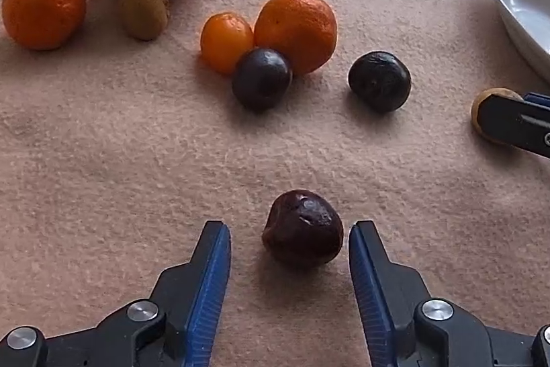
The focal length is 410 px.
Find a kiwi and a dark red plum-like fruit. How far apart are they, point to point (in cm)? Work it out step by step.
Kiwi: at (144, 11), depth ≈ 16.7 cm
Dark red plum-like fruit: at (302, 229), depth ≈ 11.6 cm
Difference in the image plane ≈ 10.4 cm
Depth difference = 16.7 − 11.6 = 5.1 cm
Straight-line distance = √(difference in the image plane² + depth difference²) = √(10.4² + 5.1²) = 11.6 cm
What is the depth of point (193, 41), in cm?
18.3
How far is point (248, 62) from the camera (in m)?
0.156
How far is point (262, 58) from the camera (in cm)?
15.6
